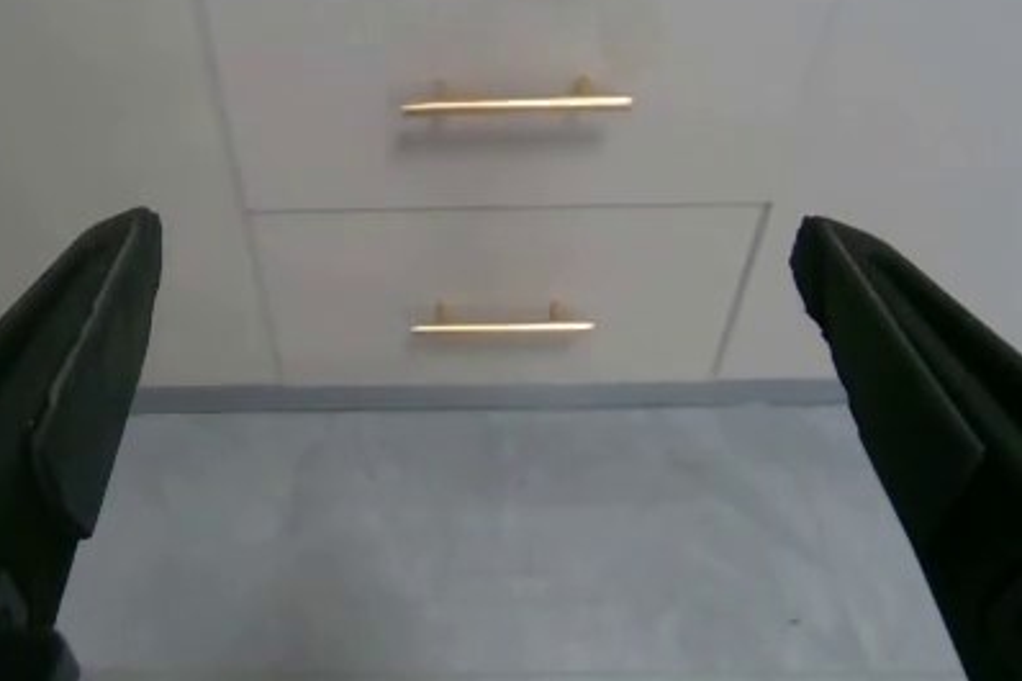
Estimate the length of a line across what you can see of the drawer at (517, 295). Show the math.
Actual span: about 41.0 cm
Opposite edges: (271, 299), (734, 293)
Span in the image = sqrt((734 - 271)^2 + (299 - 293)^2) = 463 px
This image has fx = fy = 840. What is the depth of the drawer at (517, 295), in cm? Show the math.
Depth = focal length * actual span / span in the image = 840 * 41.0 / 463 = 74.4 cm
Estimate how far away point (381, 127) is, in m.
0.610
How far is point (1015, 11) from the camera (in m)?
0.545
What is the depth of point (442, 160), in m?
0.632
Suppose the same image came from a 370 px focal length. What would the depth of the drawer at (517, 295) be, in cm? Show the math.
Depth = focal length * actual span / span in the image = 370 * 41.0 / 463 = 32.8 cm
